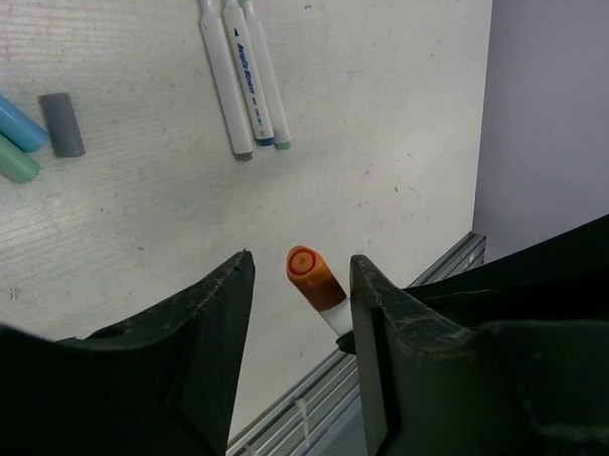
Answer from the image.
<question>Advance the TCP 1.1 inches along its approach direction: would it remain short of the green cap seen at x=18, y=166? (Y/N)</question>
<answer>Y</answer>
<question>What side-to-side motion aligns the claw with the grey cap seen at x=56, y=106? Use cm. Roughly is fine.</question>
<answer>Around 12 centimeters to the left.</answer>
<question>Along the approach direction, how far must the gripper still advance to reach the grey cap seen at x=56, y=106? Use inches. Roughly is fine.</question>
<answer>Approximately 3 inches.</answer>
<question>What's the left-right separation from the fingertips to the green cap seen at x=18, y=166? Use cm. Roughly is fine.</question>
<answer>I'd say 13 centimeters to the left.</answer>
